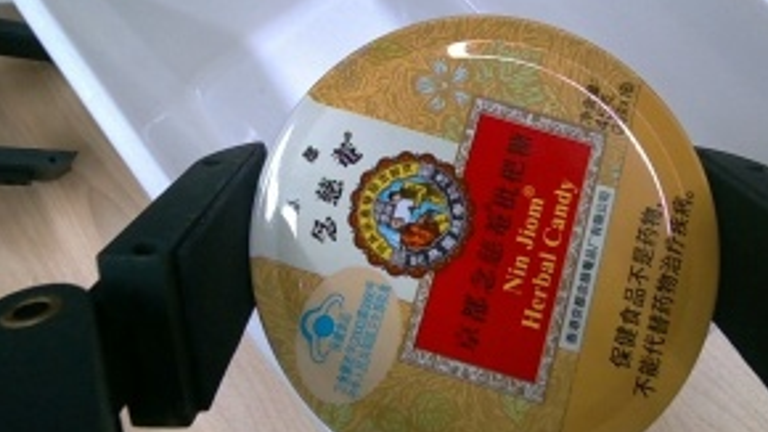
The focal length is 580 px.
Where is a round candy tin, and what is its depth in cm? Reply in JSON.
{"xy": [485, 226], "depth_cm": 8.4}
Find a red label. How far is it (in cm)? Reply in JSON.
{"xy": [485, 327], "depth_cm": 8.2}
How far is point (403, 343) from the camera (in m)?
0.082
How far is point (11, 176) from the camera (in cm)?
26.6
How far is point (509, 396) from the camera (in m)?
0.081
